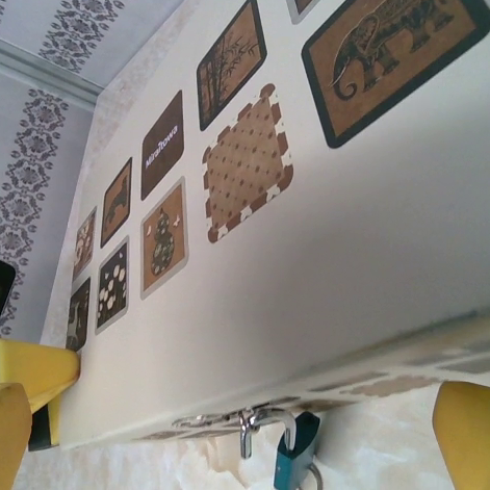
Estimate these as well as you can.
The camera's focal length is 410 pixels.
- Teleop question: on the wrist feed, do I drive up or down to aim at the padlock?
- down
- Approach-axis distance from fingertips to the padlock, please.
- 4.0 cm
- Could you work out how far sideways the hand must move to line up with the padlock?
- right by 2.5 cm
